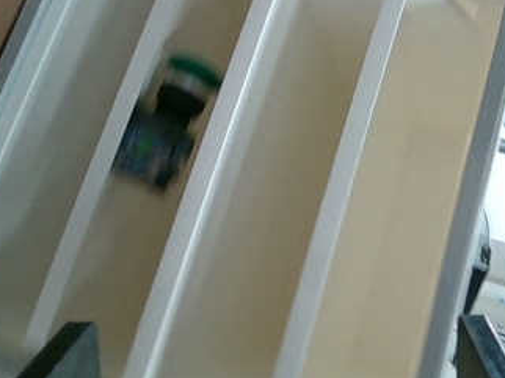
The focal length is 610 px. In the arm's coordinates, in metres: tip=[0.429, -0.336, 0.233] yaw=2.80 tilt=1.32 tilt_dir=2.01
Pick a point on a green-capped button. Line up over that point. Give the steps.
Green-capped button: pixel (170, 121)
Spot straight below the gripper: left of the image
Gap right in the image: about 0.128 m
Gap up in the image: about -0.106 m
Image right, in the arm's axes = (cos(yaw), sin(yaw)) = (cos(2.80), sin(2.80)) = (-0.942, 0.335)
Image up, in the arm's axes = (-sin(yaw), cos(yaw)) = (-0.335, -0.942)
Move = gap right * image right + gap up * image up = 0.128 * (-0.942, 0.335) + (-0.106) * (-0.335, -0.942) = (-0.085, 0.143) m
New position = tip + move = (0.429, -0.336) + (-0.085, 0.143) = (0.344, -0.193) m
Length of the move = sqrt((-0.085)^2 + 0.143^2) = 0.166 m
Lined up to begin with (within 0.02 m)? 0.166 >= 0.02, so no
